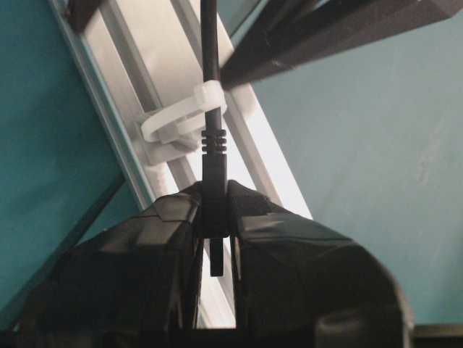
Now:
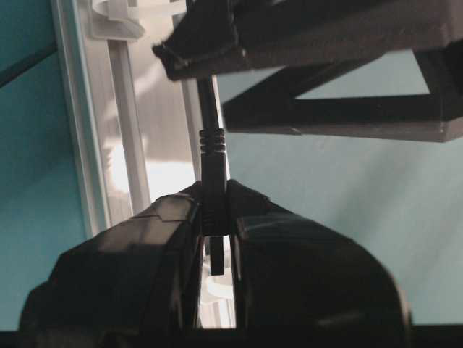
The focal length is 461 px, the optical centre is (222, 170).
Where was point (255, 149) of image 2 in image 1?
[349, 208]
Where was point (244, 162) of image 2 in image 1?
[341, 225]
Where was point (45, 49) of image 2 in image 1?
[114, 183]
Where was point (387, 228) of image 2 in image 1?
out of view
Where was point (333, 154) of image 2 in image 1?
[436, 184]
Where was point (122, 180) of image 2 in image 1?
[219, 297]
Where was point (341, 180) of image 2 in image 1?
[455, 208]
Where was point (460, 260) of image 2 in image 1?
out of view
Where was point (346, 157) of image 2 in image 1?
[452, 182]
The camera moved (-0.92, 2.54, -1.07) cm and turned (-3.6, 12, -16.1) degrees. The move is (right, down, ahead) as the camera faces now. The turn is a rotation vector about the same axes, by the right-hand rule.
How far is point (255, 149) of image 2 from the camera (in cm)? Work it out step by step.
Same point in image 1: (349, 208)
Lens distortion: small
Without the rotation = (349, 208) rotated by (3.6, -12, 16.1) degrees = (239, 198)
Disparity in y = 198 - 149 = 49 px
Pixels from centre = 198 - 170 = 28 px
Depth = (focal length × move down - pixels from centre × move ahead) / disparity = (461 × 2.54 - 28 × (-1.07)) / 49 = (1170.94 - (-29.96)) / 49 = 1200.9 / 49 = 24.5 cm
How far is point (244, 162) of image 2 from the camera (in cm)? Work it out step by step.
Same point in image 1: (341, 225)
Lens distortion: small
Without the rotation = (341, 225) rotated by (3.6, -12, 16.1) degrees = (228, 211)
Disparity in y = 211 - 162 = 49 px
Pixels from centre = 211 - 170 = 41 px
Depth = (focal length × move down - pixels from centre × move ahead) / disparity = (461 × 2.54 - 41 × (-1.07)) / 49 = (1170.94 - (-43.87)) / 49 = 1214.81 / 49 = 24.8 cm
